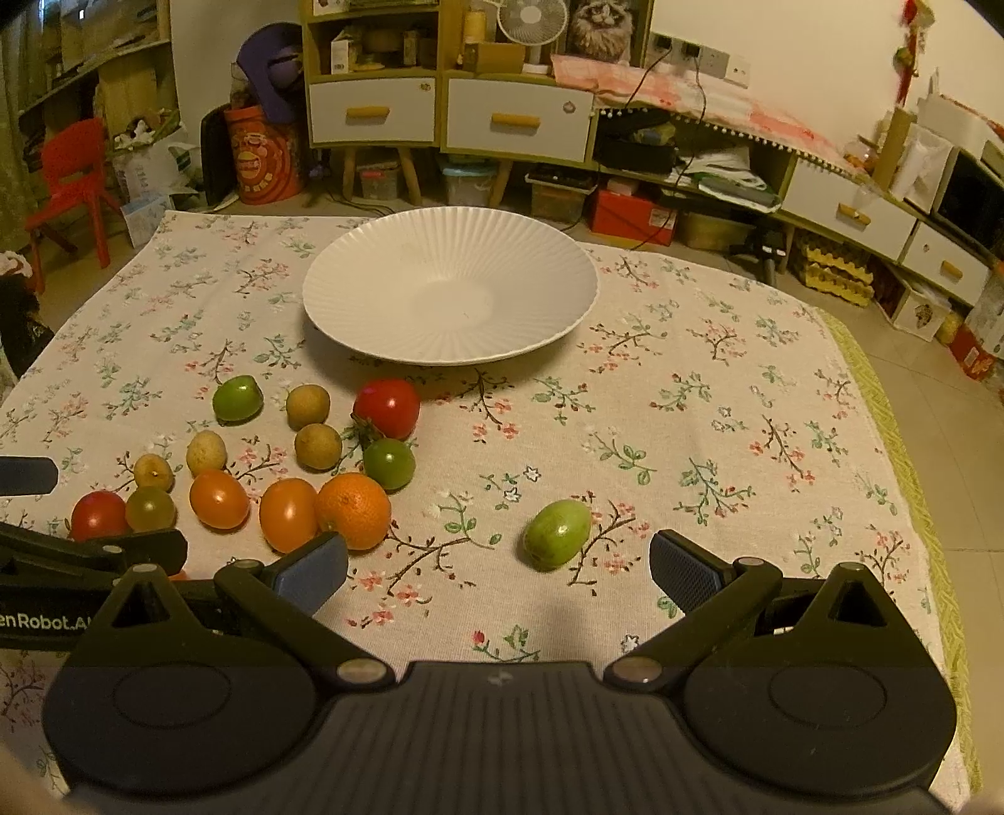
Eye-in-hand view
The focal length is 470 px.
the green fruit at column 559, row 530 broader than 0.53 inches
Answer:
Yep.
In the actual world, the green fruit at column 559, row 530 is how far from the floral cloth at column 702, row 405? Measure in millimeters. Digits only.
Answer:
150
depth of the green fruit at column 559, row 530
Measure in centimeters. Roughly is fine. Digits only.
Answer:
21
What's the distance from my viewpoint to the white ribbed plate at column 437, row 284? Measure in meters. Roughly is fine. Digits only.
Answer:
0.36
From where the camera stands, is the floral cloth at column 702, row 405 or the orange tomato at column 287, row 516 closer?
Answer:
orange tomato
